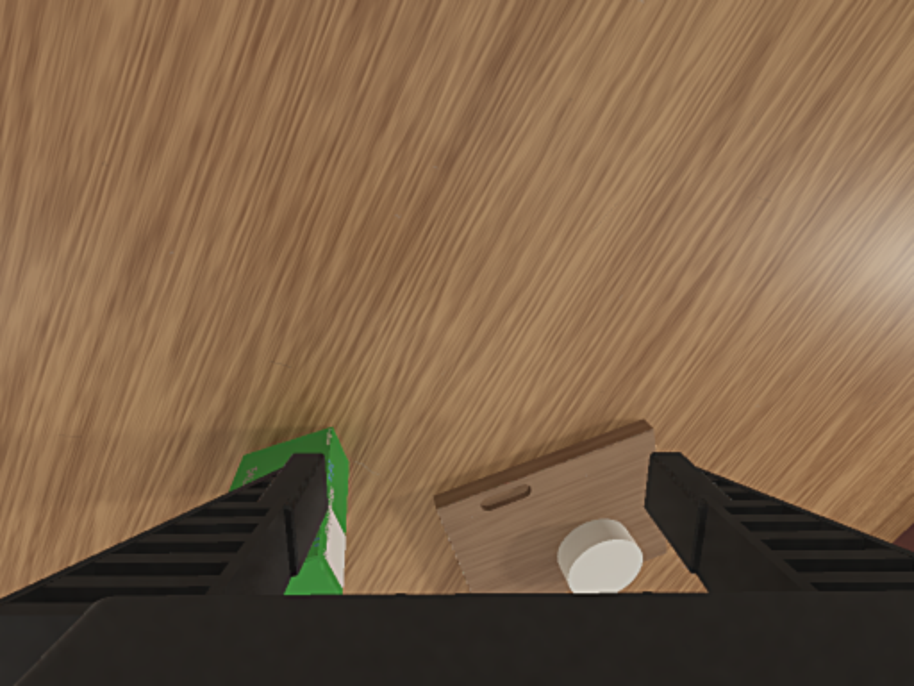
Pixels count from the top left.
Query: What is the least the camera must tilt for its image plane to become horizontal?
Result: about 25 degrees
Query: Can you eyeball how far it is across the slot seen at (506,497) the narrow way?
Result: about 11 mm
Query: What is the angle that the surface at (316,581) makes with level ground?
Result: about 1 degree
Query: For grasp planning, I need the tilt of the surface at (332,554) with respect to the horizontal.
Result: about 90 degrees
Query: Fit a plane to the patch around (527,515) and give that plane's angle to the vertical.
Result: about 90 degrees
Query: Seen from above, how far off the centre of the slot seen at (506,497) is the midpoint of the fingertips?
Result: about 114 mm
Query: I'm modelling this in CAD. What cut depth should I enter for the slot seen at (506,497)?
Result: about 4 mm
